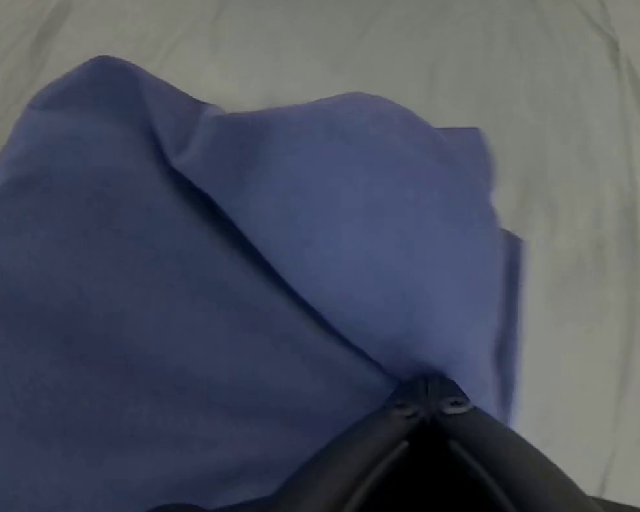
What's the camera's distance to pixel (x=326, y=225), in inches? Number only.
5.7
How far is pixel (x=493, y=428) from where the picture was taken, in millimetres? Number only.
75
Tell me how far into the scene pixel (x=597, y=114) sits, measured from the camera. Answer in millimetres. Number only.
214
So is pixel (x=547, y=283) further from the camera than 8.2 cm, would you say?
Yes.
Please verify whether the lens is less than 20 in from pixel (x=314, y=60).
Yes.
